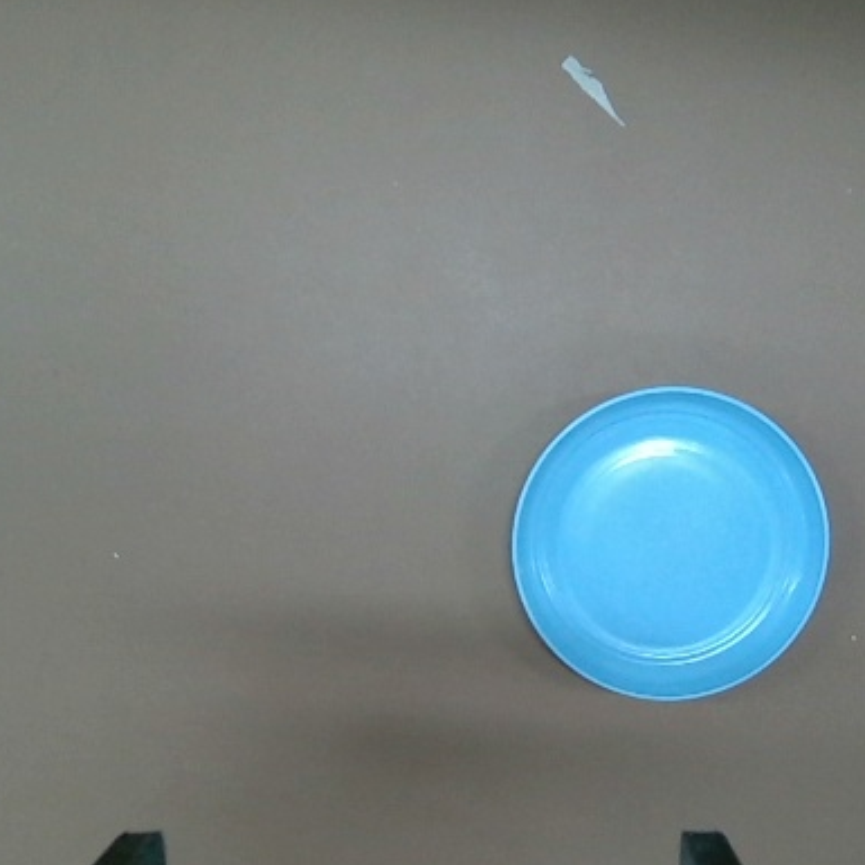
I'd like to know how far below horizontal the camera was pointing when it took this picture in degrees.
around 86 deg
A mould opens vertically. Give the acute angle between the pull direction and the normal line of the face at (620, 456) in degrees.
around 7 deg
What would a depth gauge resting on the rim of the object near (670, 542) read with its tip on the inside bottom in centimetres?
around 1.7 centimeters
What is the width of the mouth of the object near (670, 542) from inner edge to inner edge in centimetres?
around 18.6 centimeters
